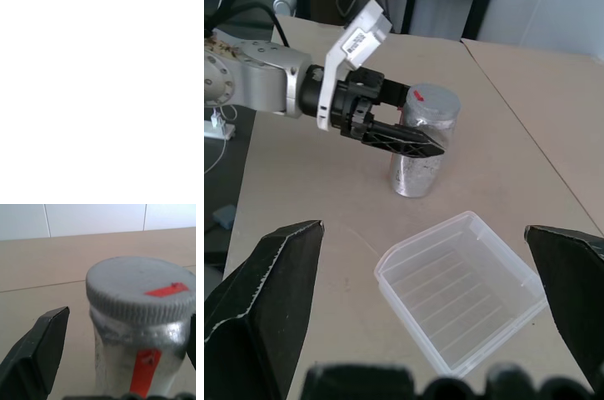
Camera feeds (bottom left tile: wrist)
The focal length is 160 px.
Pixel column 48, row 384 appears at a camera distance of 2.8 inches.
Behind the round grey ribbed screw lid at column 143, row 287, at a greater camera distance, sits pixel column 85, row 227, by 22.3 inches.
Pixel column 179, row 359 appears at a camera distance of 2.7 inches.
Pixel column 74, row 227 sits 24.3 inches from the camera.
